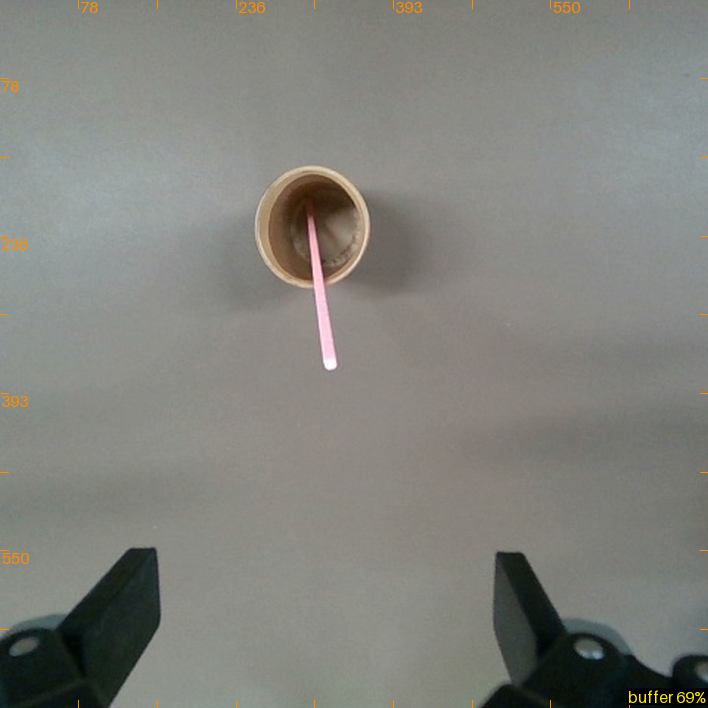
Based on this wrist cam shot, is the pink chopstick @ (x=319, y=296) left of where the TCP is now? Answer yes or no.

yes

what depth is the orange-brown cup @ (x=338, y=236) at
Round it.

about 51 cm

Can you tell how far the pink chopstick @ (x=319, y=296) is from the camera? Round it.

about 38 cm

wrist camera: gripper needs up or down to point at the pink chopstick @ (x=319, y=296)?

up

